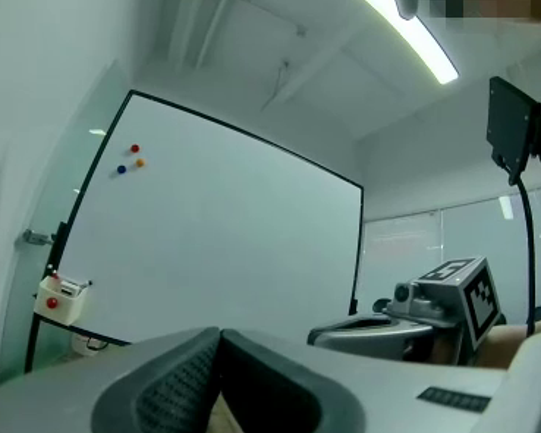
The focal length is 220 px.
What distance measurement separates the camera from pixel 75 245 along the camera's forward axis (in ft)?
1.682

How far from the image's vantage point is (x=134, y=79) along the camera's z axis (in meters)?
1.865

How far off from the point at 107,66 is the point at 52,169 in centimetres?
85.1

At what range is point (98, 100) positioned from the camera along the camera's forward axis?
1.202 m

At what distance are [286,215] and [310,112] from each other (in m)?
2.802

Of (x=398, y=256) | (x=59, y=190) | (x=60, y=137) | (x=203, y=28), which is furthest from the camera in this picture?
(x=398, y=256)

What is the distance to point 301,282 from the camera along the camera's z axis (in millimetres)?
874

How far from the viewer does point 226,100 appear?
2.498m

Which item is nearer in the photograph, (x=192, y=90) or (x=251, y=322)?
(x=251, y=322)

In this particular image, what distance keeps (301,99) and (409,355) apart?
3326 mm

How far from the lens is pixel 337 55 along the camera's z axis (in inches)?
87.77

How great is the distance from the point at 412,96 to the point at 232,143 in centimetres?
299.7

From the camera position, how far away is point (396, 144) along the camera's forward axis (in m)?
3.220

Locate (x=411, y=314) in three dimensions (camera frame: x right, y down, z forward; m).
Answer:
(0.138, 0.091, 0.192)

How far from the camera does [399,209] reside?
9.884ft

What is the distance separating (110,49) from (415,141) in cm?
371.9

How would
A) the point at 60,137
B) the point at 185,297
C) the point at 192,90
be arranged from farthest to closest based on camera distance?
the point at 192,90 > the point at 60,137 > the point at 185,297

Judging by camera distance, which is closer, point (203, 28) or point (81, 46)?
point (81, 46)

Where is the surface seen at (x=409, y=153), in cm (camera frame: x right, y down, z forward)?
(205.5, -90.4, 304.4)

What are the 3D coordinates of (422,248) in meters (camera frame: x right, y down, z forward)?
(1.964, 0.398, 2.658)

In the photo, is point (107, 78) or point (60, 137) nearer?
point (60, 137)

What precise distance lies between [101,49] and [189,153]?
113.1cm

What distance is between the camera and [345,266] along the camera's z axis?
1002mm
